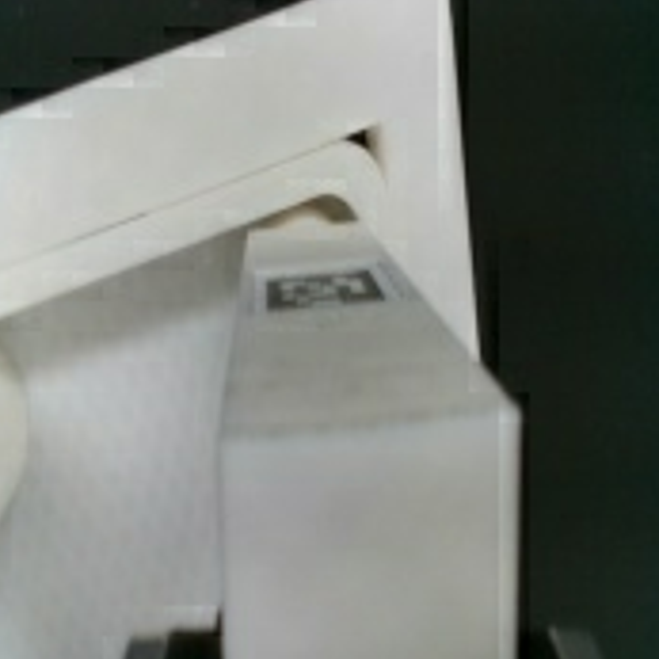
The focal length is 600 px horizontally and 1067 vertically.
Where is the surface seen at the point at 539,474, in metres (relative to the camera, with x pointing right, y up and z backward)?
(0.072, -0.028, -0.208)

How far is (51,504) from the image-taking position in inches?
7.47

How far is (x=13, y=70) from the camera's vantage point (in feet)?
0.566

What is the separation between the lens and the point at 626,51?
0.192 meters

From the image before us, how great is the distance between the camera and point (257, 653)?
6.5 centimetres

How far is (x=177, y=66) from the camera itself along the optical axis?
0.153 meters

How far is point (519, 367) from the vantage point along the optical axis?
0.202m

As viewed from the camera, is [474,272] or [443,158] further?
[474,272]

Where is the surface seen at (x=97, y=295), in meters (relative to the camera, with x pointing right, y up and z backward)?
(-0.071, 0.006, -0.183)

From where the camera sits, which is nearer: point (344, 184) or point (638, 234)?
point (344, 184)

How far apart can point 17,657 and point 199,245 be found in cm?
9.8

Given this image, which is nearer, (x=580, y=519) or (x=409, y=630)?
(x=409, y=630)

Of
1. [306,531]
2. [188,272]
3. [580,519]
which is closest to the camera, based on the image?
[306,531]

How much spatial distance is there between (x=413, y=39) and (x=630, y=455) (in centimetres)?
11.9

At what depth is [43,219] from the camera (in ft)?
0.506

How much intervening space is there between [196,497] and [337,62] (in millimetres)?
91

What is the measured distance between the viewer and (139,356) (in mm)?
187

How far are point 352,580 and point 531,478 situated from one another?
0.158 meters

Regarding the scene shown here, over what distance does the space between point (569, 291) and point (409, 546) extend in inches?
6.04

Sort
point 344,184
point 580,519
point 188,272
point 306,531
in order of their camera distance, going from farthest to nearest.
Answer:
1. point 580,519
2. point 188,272
3. point 344,184
4. point 306,531

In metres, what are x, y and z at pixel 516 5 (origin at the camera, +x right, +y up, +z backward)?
(0.057, 0.055, -0.186)

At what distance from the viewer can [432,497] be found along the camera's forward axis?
0.065 m

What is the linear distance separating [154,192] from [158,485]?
6.1 centimetres
